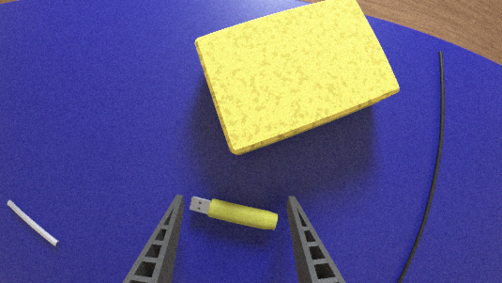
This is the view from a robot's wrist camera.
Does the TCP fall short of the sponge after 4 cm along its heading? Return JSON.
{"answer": false}
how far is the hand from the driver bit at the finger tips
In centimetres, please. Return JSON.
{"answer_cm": 17.7}
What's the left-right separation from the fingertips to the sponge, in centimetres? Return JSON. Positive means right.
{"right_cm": 3.1}
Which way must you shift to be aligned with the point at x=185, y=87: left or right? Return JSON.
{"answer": "left"}
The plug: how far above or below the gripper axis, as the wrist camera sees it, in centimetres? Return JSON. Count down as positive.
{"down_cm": 0.7}
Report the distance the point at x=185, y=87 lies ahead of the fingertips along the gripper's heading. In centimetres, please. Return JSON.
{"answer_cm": 5.6}
